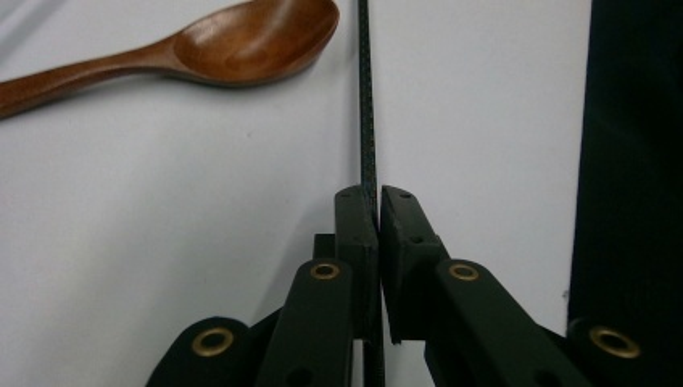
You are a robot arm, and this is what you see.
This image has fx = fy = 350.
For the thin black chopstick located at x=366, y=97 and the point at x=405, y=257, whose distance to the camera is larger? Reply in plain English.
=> Of the two, the thin black chopstick located at x=366, y=97 and the point at x=405, y=257, the farther is the thin black chopstick located at x=366, y=97.
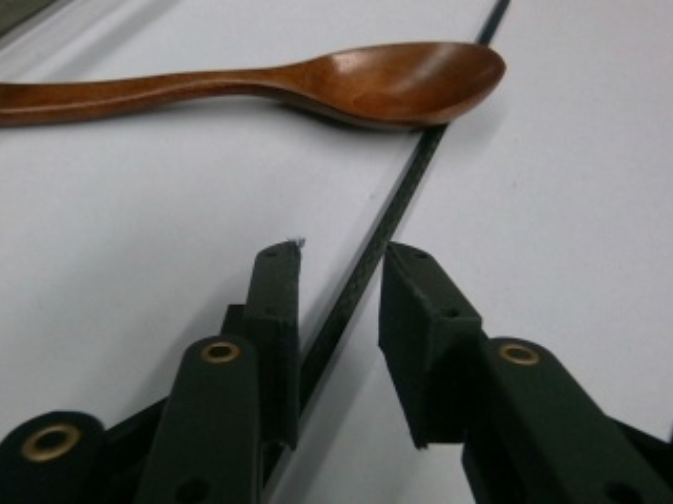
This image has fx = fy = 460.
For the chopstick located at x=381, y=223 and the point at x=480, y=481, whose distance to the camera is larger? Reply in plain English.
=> Of the two, the chopstick located at x=381, y=223 and the point at x=480, y=481, the farther is the chopstick located at x=381, y=223.
